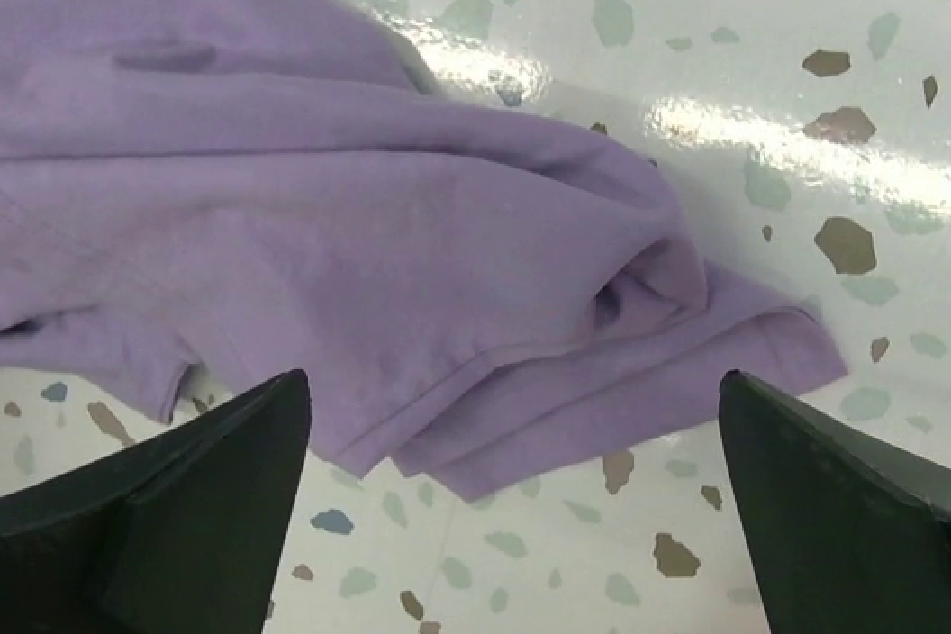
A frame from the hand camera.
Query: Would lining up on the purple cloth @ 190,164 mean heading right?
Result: No.
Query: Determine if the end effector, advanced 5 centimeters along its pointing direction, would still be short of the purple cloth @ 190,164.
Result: Yes.
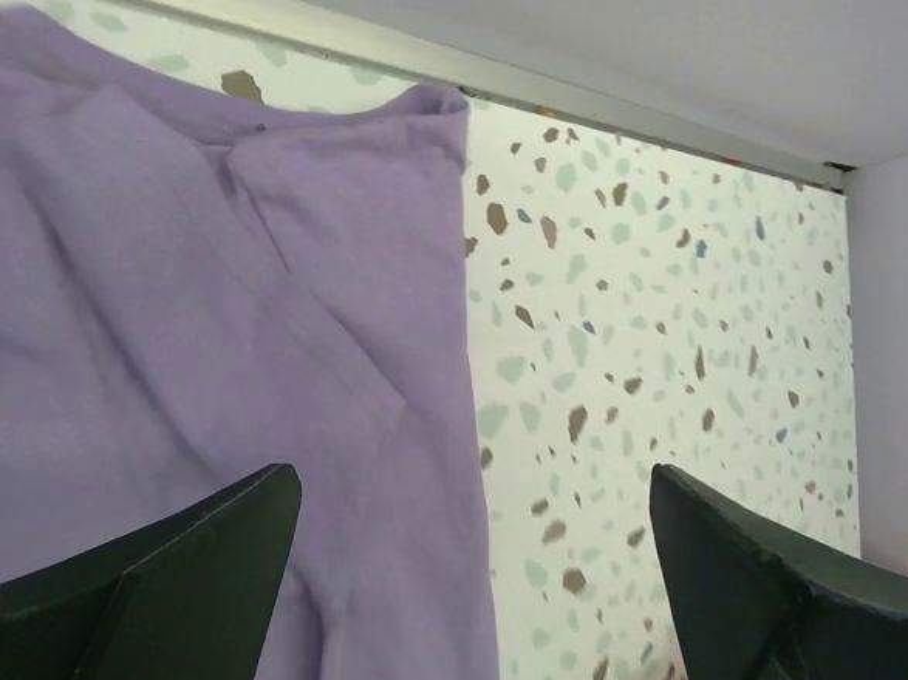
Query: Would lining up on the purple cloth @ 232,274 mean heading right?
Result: No.
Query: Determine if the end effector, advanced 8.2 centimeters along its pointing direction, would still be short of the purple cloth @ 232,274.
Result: Yes.
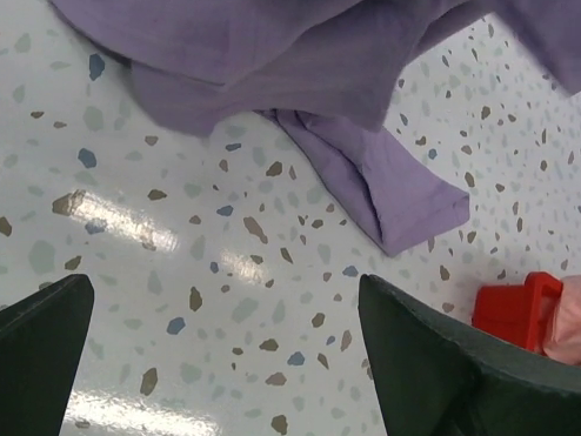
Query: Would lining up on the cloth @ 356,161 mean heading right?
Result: Yes.
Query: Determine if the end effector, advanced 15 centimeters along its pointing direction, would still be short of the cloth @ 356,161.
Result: Yes.
